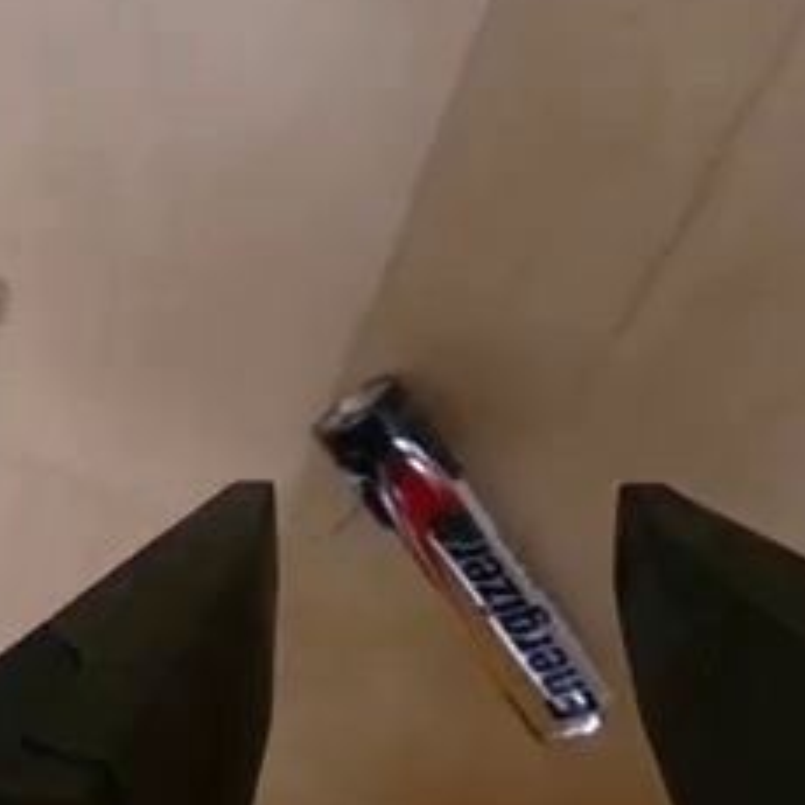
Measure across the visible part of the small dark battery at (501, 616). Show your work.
Actual span ≈ 4.7 cm
Edges: (350, 396), (585, 737)
Span in the image = √((585 − 350)² + (737 − 396)²) = 414 px
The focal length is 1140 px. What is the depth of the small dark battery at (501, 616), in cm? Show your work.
Depth = focal length × actual span / span in the image = 1140 × 4.7 / 414 = 12.9 cm
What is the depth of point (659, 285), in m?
0.113
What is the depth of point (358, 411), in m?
0.117
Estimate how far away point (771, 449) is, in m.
0.117
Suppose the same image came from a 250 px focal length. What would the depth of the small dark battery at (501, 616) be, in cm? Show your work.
Depth = focal length × actual span / span in the image = 250 × 4.7 / 414 = 2.8 cm
